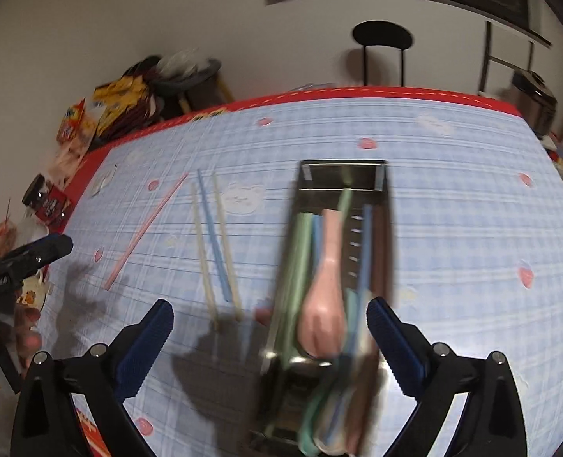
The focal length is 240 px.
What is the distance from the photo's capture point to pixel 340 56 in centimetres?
89.3

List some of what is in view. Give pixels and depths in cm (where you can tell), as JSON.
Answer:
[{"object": "blue chopstick", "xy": [365, 245], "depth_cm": 22.1}, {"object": "pink spoon", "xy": [326, 292], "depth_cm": 19.5}, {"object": "metal tray", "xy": [383, 214]}, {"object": "green utensil", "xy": [297, 253], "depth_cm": 21.9}]

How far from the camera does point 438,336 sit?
16.6 cm

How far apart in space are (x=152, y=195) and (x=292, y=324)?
31.8 centimetres

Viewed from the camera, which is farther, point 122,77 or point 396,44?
point 122,77

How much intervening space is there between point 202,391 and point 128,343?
0.174 meters

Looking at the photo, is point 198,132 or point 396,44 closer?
point 198,132

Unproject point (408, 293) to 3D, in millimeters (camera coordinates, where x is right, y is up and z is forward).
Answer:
(118, -59, 195)

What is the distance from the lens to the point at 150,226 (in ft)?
1.062

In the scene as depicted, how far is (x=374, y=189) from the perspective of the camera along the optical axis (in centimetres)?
25.8

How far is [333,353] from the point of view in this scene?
16.3 centimetres

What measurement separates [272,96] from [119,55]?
107.1 cm

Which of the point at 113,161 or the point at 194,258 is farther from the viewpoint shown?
the point at 113,161

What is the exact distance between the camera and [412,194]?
0.247 metres

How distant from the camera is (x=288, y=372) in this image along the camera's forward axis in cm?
18.0

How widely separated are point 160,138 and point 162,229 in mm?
281

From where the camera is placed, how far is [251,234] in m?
0.272

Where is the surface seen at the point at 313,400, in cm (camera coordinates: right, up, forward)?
(2.7, -13.3, 14.9)
